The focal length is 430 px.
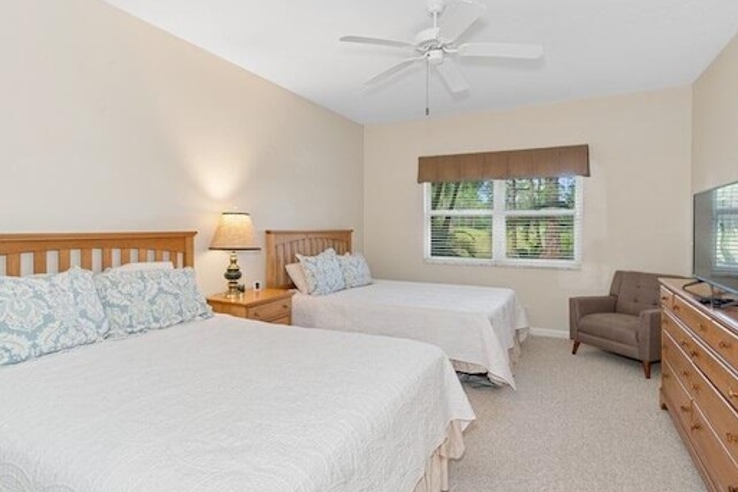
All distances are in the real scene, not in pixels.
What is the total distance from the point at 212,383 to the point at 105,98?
2.11 meters

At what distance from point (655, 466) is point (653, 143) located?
337 cm

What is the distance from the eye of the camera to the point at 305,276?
160 inches

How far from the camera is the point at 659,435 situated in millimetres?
2710

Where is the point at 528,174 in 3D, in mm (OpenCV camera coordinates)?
(1823, -820, 4874)

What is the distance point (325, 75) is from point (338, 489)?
3528mm

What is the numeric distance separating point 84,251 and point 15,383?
1.15 meters

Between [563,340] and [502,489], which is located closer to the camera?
[502,489]

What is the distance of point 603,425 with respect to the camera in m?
2.85

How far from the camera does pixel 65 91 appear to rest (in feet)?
8.21

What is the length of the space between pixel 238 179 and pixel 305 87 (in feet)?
3.99

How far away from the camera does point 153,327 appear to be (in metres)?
2.45

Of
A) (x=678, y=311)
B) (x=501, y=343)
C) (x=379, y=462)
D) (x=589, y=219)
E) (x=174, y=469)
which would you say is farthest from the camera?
(x=589, y=219)

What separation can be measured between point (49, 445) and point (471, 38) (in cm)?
323

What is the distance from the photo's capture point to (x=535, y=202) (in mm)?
5015

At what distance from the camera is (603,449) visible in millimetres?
2550

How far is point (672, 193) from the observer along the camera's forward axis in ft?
14.4

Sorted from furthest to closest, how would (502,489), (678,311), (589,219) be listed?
1. (589,219)
2. (678,311)
3. (502,489)

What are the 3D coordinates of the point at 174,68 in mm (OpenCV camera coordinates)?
(-1450, -1330, 3150)

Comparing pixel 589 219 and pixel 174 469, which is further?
pixel 589 219

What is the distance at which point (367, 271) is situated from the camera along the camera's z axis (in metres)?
4.73

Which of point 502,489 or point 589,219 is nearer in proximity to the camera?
point 502,489

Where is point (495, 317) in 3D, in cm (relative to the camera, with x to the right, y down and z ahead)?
(101, 56, 345)
